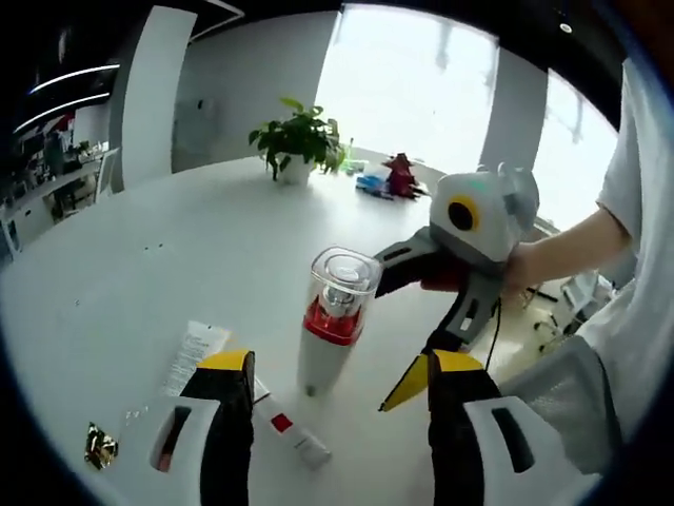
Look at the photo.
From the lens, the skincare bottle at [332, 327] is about 13.6 centimetres away.
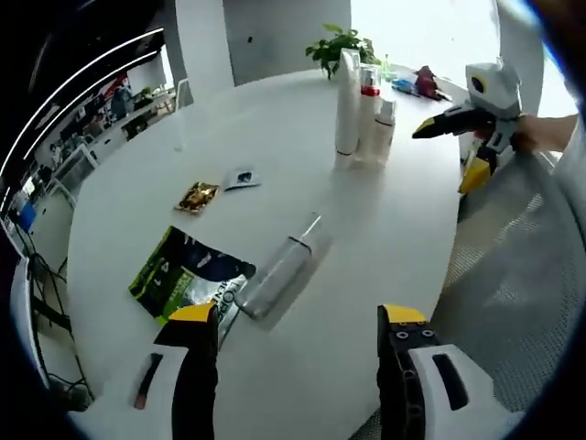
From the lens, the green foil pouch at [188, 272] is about 19.6 centimetres away.
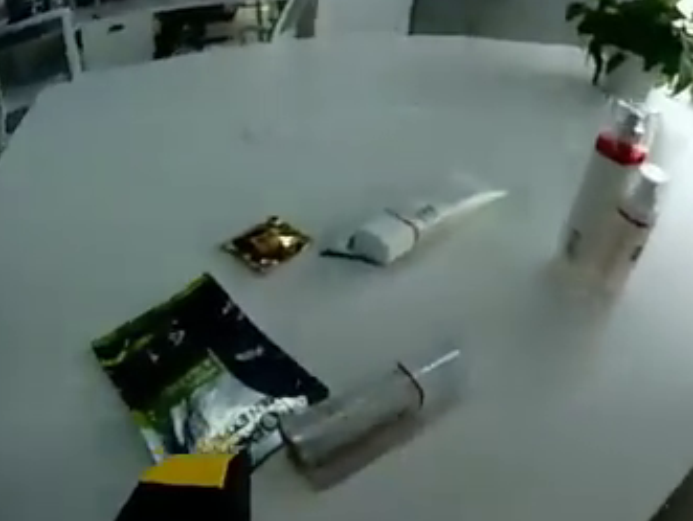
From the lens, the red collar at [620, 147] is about 29.0 centimetres away.
